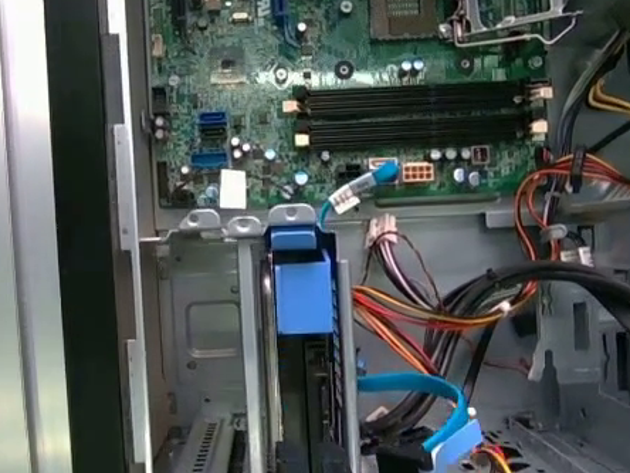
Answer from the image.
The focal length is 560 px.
far object the point at [151, 98] vs the point at [243, 463]: the point at [151, 98]
distance camera to the circuit board at [380, 22]: 36 cm
camera depth of the point at [385, 189]: 36 cm
greater camera distance (the point at [281, 254], the point at [334, 53]): the point at [334, 53]
distance camera to the point at [285, 169]: 35 cm
the point at [571, 112] distance to camera: 36 cm
